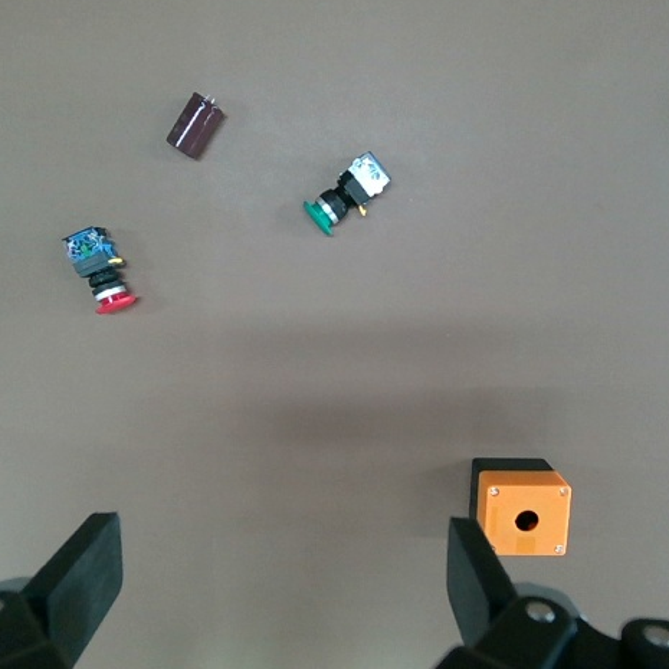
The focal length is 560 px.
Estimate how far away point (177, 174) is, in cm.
52.7
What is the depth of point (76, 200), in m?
0.53
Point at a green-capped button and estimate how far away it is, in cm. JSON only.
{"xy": [340, 197], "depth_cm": 50.6}
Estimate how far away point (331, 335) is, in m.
0.55
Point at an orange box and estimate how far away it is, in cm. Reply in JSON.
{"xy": [522, 507], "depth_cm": 51.4}
